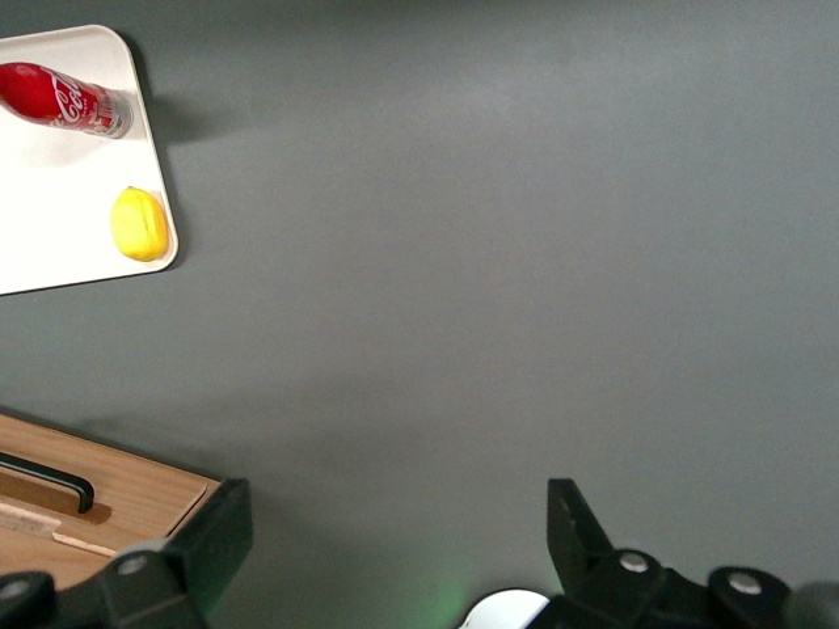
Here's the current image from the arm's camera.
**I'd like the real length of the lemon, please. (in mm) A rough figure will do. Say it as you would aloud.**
eighty millimetres

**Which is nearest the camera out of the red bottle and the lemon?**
the red bottle

